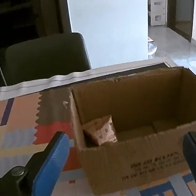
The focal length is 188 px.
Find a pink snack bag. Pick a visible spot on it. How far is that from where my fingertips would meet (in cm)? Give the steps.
Where the fingertips would meet: pixel (125, 133), depth ≈ 13.1 cm
Pink snack bag: pixel (102, 130), depth ≈ 35.7 cm
Forward = object depth - fingertip depth = 35.7 - 13.1 = 22.6 cm
Right of the fingertips ≈ -4.5 cm
Down from the fingertips ≈ 5.4 cm
Straight-line distance = sqrt(forward^2 + right^2 + down^2) = sqrt(22.6^2 + (-4.5)^2 + 5.4^2) = 23.7 cm
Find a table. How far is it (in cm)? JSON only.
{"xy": [21, 126], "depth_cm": 44.4}
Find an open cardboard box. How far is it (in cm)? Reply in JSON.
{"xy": [146, 139], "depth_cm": 22.7}
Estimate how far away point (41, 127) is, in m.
0.443
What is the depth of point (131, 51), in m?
1.524
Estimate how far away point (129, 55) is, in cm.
153.7
